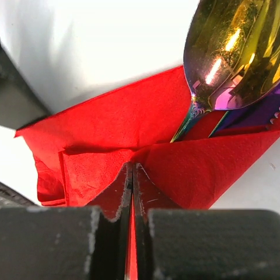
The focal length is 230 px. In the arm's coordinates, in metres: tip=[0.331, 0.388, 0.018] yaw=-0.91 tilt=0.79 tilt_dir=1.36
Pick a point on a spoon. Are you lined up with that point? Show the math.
Spoon: at (246, 49)
Going straight down, the gripper lands at: (133, 167)
Gap right in the image ≈ 0.062 m
Gap up in the image ≈ 0.068 m
Image right, in the arm's axes = (cos(yaw), sin(yaw)) = (cos(-0.91), sin(-0.91)) = (0.614, -0.790)
Image up, in the arm's axes = (-sin(yaw), cos(yaw)) = (0.790, 0.614)
Move = gap right × image right + gap up × image up = 0.062 × (0.614, -0.790) + 0.068 × (0.790, 0.614) = (0.092, -0.007) m
New position = tip + move = (0.331, 0.388) + (0.092, -0.007) = (0.423, 0.381) m
Distance to move = √(0.092² + (-0.007)²) = 0.092 m
Lined up (within 0.02 m)? 0.092 ≥ 0.02, so no
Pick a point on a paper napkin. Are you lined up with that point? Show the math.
Paper napkin: at (104, 128)
Going straight down, the gripper lands at: (133, 167)
Gap right in the image ≈ -0.023 m
Gap up in the image ≈ 0.023 m
Image right, in the arm's axes = (cos(yaw), sin(yaw)) = (cos(-0.91), sin(-0.91)) = (0.614, -0.790)
Image up, in the arm's axes = (-sin(yaw), cos(yaw)) = (0.790, 0.614)
Move = gap right × image right + gap up × image up = -0.023 × (0.614, -0.790) + 0.023 × (0.790, 0.614) = (0.004, 0.032) m
New position = tip + move = (0.331, 0.388) + (0.004, 0.032) = (0.335, 0.420) m
Distance to move = √(0.004² + 0.032²) = 0.032 m
Lined up (within 0.02 m)? 0.032 ≥ 0.02, so no
